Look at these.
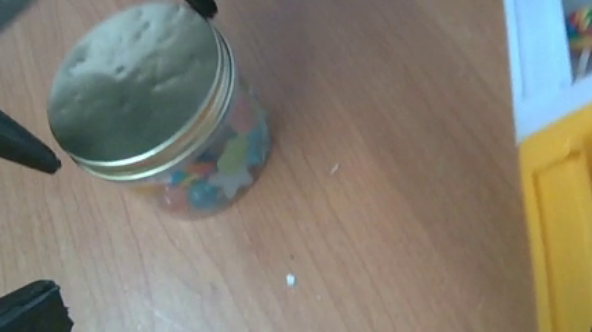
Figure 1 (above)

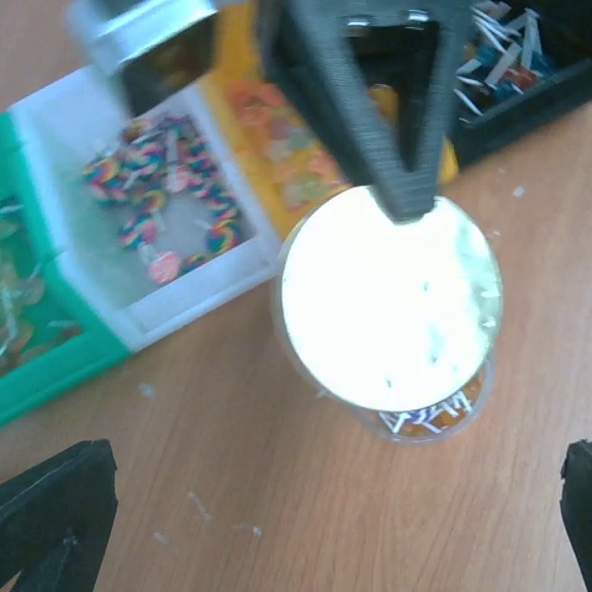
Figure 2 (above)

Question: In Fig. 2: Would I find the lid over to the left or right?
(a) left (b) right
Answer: (b) right

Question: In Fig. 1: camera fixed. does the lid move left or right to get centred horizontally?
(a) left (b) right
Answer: (b) right

